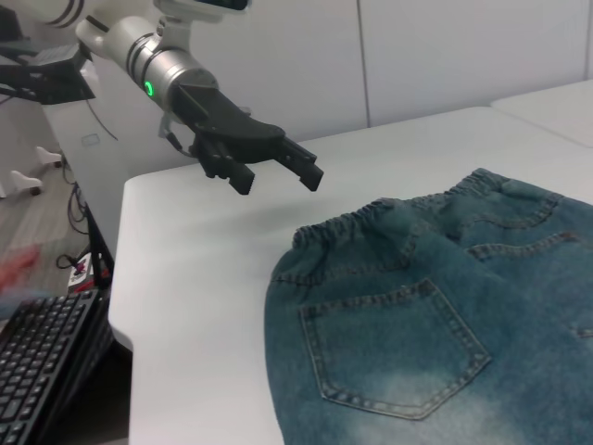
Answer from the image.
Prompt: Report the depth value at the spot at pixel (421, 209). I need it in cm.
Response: 56.4

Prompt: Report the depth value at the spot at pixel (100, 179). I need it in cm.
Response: 163.4

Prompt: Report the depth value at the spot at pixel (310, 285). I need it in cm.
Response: 48.8

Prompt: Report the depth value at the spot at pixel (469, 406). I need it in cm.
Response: 35.2

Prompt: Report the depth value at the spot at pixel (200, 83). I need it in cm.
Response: 52.3

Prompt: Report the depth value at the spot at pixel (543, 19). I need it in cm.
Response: 84.2

